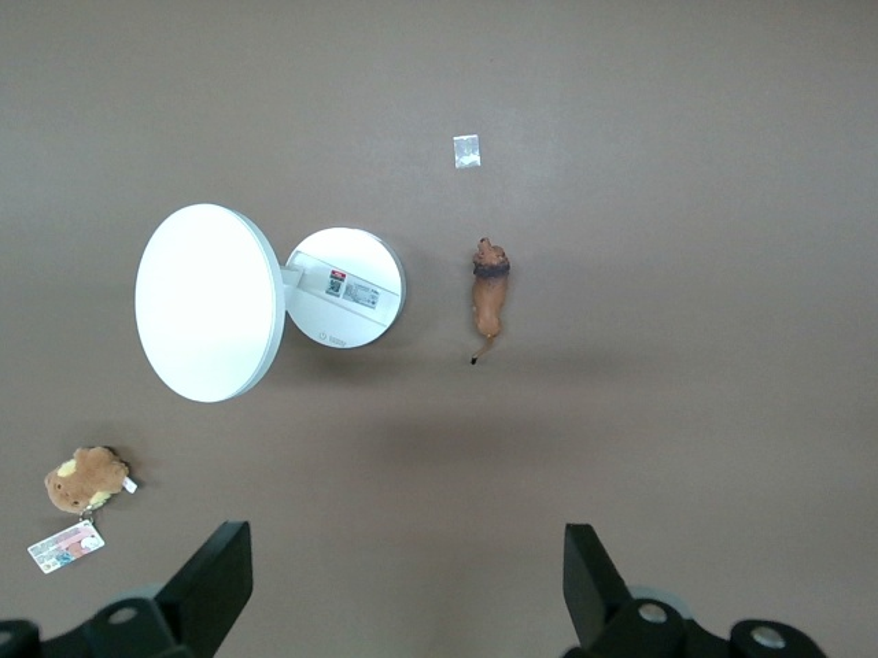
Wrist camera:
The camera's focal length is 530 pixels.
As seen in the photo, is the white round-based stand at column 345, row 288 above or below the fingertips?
Above.

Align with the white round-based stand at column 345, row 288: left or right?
Left.

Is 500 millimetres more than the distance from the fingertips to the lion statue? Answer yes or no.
Yes.

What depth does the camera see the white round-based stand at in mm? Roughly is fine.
520 millimetres.

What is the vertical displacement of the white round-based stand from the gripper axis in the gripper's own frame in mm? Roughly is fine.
Up 76 millimetres.

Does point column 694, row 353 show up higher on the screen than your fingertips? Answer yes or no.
Yes.

